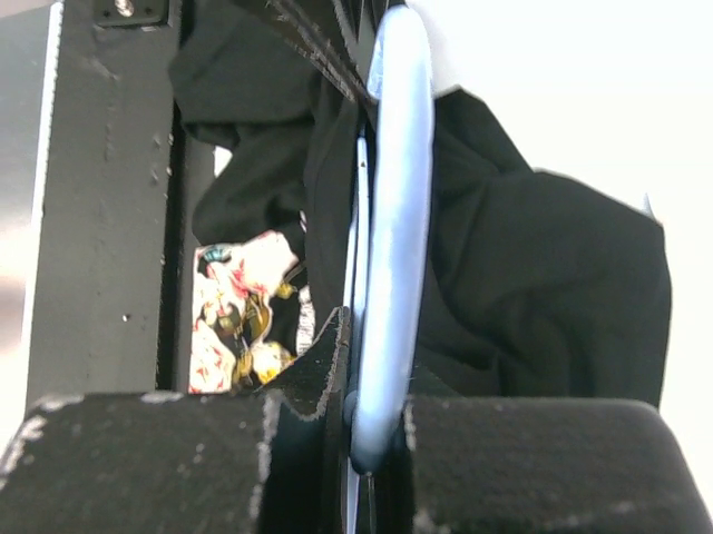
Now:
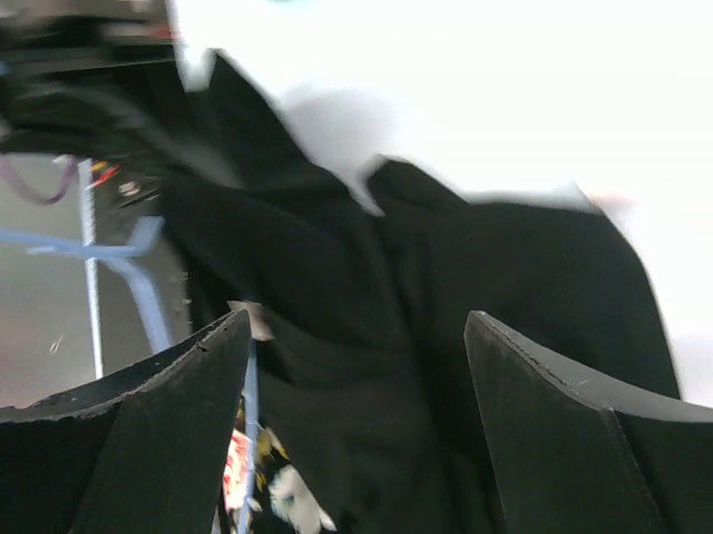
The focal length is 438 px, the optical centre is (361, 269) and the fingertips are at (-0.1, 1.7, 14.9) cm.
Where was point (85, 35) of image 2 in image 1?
out of view
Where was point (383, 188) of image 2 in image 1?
[445, 120]
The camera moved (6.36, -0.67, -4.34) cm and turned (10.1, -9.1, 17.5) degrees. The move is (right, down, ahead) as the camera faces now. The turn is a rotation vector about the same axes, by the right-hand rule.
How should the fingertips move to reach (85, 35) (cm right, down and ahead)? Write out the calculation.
In image 1: out of view, so can't triangulate
Estimated depth ≈ 19.3 cm
Right of the camera ≈ -12.4 cm
Down from the camera ≈ -10.5 cm
Offset = (right, down, depth) - fingertips = (-12.4, -10.5, 19.3) - (-0.1, 1.7, 14.9) = (-12.3, -12.2, 4.4) cm
Between the fingers? no
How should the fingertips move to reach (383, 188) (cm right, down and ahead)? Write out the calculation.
In image 1: (445, 120)
Lens distortion: small
With the camera's turn undone = (445, 120) rotated by (-10.1, 9.1, -17.5) degrees = (476, 169)
Parallax in x = 476 - 383 = 93 px
Pixels from centre = 476 - 361 = 115 px
Depth = (focal length * move right - pixels from centre * move ahead) / parallax = (438 * 6.36 - 115 * (-4.34)) / 93 = (2785.68 - (-499.1)) / 93 = 3284.78 / 93 = 35.3 cm
Right of the camera = (x - centre x) * depth / focal length = (383 - 361) * 35.3 / 438 = 1.8 cm
Down from the camera = (y - centre y) * depth / focal length = (188 - 269) * 35.3 / 438 = -6.5 cm
Offset = (right, down, depth) - fingertips = (1.8, -6.5, 35.3) - (-0.1, 1.7, 14.9) = (1.9, -8.2, 20.4) cm
Between the fingers? no
